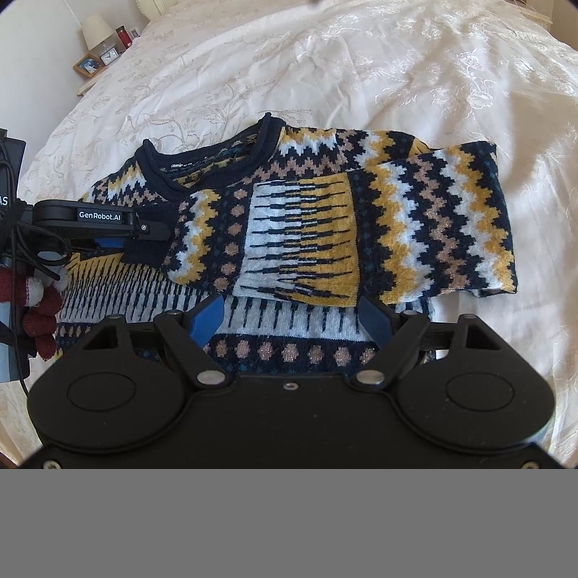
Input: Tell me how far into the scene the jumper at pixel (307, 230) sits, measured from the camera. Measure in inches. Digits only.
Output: 8
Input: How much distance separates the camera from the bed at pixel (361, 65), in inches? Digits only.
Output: 12
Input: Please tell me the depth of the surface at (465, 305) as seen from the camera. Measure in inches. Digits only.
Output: 6
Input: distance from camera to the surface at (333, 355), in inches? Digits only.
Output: 6
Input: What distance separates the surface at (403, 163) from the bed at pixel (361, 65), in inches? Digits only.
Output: 8
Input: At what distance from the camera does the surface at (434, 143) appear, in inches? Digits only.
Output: 9
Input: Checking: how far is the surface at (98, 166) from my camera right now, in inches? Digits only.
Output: 13
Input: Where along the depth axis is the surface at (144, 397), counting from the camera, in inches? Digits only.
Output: 2
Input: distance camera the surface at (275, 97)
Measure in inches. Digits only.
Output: 12
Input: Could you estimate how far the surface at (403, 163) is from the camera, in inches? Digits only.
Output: 8
